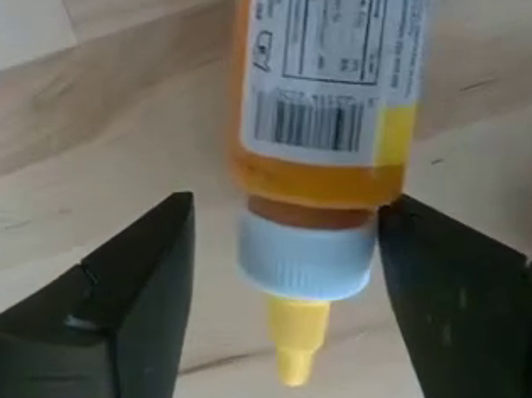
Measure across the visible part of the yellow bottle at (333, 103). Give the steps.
Real size ≈ 3.1 cm
Edges: (235, 96), (415, 110)
Size in pixels = √((415 - 235)² + (110 - 96)²) = 181 px
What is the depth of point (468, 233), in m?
0.09
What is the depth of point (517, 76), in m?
0.12
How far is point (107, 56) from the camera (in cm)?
11.9
